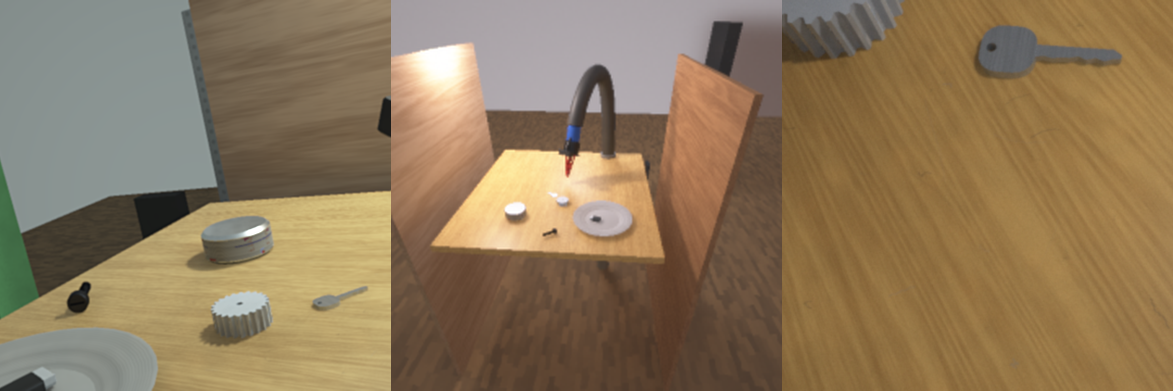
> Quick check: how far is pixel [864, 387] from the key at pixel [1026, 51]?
Approximately 12.6 centimetres.
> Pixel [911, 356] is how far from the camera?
Approximately 14.3 centimetres.
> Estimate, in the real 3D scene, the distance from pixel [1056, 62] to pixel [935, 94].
Approximately 4.7 centimetres.
